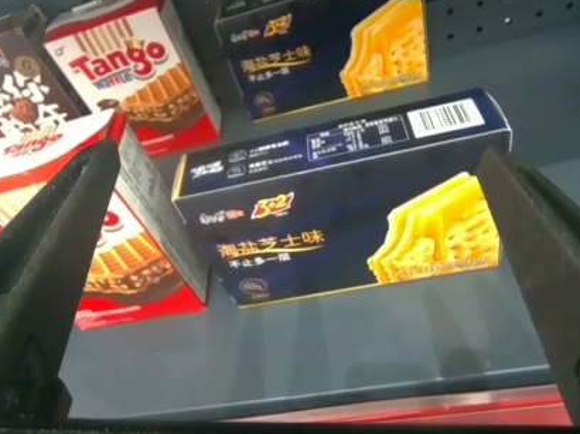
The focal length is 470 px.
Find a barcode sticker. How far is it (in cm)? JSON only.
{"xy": [451, 116], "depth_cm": 21.4}
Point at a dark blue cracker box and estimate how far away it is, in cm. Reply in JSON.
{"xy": [333, 207], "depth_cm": 23.0}
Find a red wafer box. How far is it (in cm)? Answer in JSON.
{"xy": [146, 283], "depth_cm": 27.8}
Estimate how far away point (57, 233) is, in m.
0.090
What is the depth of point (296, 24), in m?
0.364
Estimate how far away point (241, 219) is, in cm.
23.5
